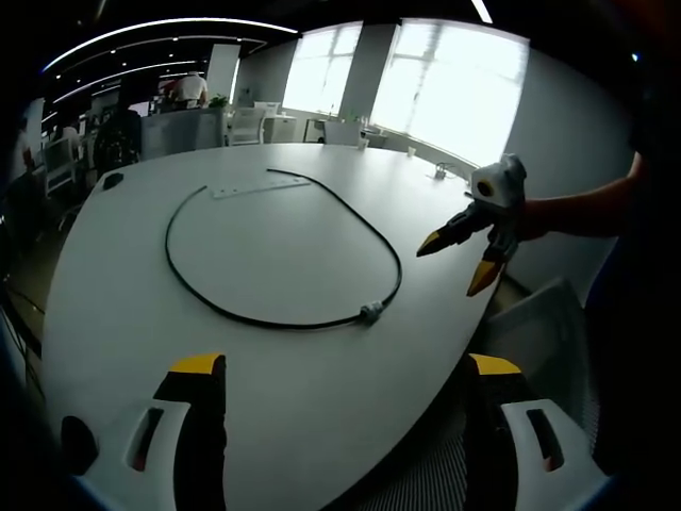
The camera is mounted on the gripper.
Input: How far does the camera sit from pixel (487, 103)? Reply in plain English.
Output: Its depth is about 1.677 metres.
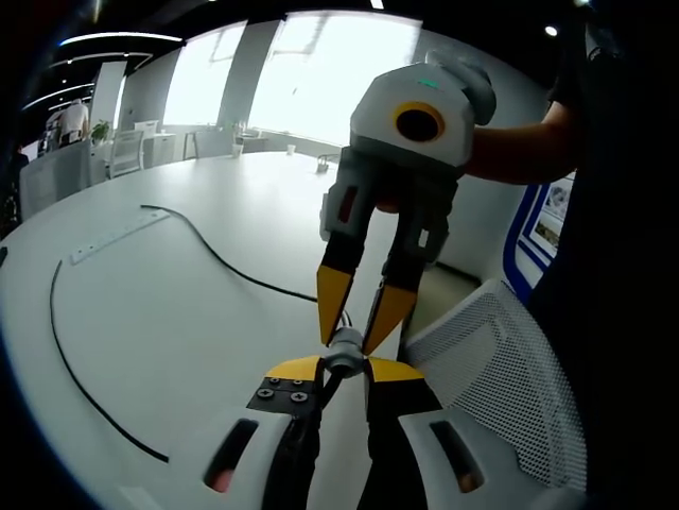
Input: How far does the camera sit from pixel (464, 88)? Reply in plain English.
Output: Its depth is about 0.088 metres.
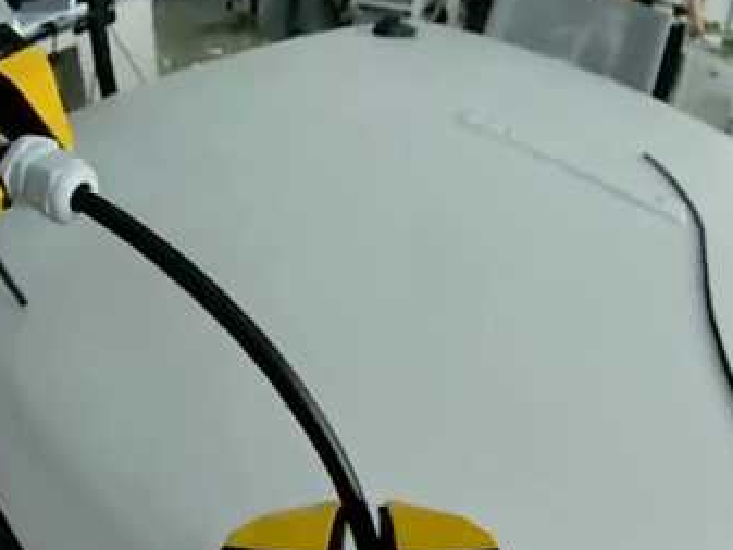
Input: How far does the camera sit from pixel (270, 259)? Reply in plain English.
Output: Its depth is about 0.320 metres.
